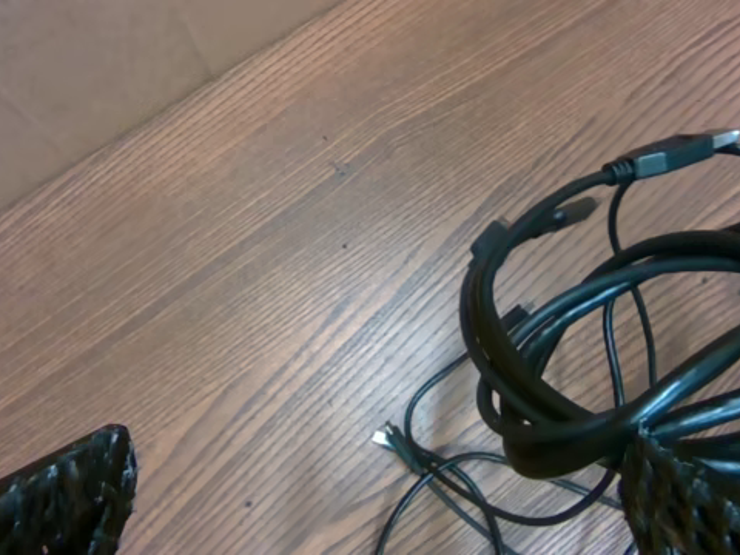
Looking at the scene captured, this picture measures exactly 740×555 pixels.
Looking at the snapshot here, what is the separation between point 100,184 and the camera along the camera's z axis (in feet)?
1.456

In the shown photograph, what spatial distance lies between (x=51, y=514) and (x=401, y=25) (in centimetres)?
49.6

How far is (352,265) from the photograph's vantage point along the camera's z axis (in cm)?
39.5

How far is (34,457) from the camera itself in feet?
1.198

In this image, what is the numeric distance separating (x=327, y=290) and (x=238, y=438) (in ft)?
0.409

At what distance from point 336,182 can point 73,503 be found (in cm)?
36.4

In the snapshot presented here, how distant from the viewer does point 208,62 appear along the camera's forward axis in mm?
461

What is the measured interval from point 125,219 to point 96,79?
11.4 centimetres

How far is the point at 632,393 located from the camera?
13.43 inches

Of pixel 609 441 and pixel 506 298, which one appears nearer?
pixel 609 441

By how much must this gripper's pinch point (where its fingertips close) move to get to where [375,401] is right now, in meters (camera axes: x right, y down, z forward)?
(0.002, 0.054, 0.262)

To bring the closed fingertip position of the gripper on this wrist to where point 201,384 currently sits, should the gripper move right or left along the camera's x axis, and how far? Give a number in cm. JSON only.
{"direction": "left", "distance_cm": 12.6}

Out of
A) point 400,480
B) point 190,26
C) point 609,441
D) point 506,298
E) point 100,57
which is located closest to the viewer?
point 609,441

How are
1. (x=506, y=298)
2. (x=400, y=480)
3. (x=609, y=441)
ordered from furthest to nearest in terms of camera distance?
(x=506, y=298)
(x=400, y=480)
(x=609, y=441)

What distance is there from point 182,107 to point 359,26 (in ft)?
0.605

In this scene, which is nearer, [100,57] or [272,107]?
[100,57]

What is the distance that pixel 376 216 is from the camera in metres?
0.408

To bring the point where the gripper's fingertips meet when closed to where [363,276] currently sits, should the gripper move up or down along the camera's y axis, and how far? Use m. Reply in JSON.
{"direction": "up", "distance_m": 0.034}

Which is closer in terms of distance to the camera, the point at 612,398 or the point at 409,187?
the point at 612,398

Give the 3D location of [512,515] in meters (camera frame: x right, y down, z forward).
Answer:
(0.093, 0.155, 0.322)

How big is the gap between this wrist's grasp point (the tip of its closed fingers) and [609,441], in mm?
49

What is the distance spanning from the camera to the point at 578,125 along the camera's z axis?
422 mm

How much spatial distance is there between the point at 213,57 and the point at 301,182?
0.499 feet

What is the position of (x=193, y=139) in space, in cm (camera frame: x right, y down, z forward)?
(-15.7, -12.3, 45.2)

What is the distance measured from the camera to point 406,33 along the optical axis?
0.475 meters

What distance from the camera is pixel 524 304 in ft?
1.219

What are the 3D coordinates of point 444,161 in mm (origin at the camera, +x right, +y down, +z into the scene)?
(63, -98, 421)
